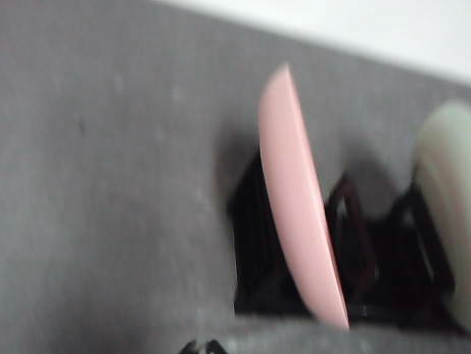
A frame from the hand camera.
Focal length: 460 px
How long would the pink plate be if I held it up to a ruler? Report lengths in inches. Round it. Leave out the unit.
6
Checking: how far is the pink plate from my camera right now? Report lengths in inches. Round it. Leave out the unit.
11
